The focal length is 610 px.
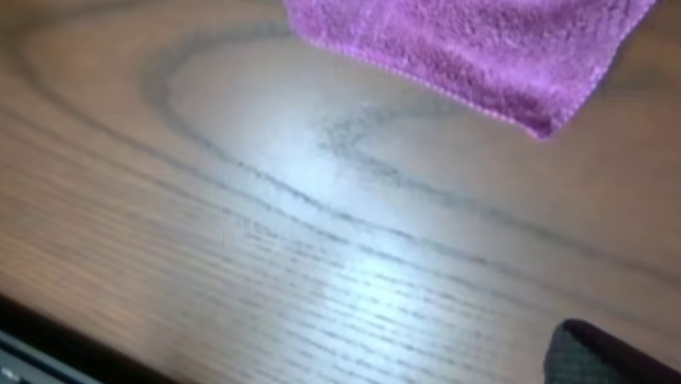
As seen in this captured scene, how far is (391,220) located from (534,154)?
0.060 m

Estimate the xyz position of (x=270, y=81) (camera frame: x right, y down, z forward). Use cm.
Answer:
(-3.0, -4.7, 25.3)

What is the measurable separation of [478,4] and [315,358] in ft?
0.562

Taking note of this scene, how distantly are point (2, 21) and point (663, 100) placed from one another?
0.976 feet

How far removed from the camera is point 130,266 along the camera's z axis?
31.3 cm

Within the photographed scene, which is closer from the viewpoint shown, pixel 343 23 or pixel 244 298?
pixel 343 23

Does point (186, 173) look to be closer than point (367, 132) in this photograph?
No

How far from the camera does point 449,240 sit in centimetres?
24.9

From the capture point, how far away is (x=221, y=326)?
30.3 centimetres

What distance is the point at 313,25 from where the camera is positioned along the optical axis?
220 millimetres

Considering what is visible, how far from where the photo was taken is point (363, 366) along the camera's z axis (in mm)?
281

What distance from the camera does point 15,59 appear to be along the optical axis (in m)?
0.297

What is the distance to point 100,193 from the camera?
0.999 feet

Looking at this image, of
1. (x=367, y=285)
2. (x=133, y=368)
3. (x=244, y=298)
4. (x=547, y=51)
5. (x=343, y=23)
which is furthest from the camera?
(x=133, y=368)

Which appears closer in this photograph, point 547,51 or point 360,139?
point 547,51

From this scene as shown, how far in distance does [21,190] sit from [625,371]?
0.325 meters

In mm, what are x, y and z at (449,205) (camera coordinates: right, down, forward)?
(41, 5, 245)

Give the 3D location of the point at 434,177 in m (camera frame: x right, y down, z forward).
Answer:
(0.035, -0.006, 0.243)

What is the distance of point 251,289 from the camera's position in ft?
0.952

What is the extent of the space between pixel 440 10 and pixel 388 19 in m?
0.022

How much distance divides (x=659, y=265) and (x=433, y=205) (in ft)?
0.253

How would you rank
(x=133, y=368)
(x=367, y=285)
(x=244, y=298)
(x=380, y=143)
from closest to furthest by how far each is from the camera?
(x=380, y=143) < (x=367, y=285) < (x=244, y=298) < (x=133, y=368)

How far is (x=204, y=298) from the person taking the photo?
301mm
